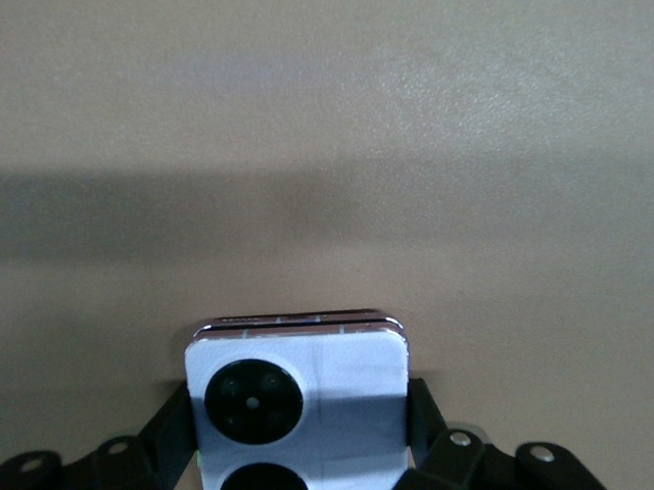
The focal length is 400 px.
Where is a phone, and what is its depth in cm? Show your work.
Position in the image: (296, 398)
Opposite edges: (192, 405), (406, 397)
Apparent size = √((406 − 192)² + (405 − 397)²) = 214 px
Real size ≈ 7.1 cm
Depth = focal length × real size / apparent size = 400 × 7.1 / 214 = 13.3 cm
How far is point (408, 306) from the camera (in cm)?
14.0
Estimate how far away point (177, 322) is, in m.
0.14
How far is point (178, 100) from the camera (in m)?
0.12
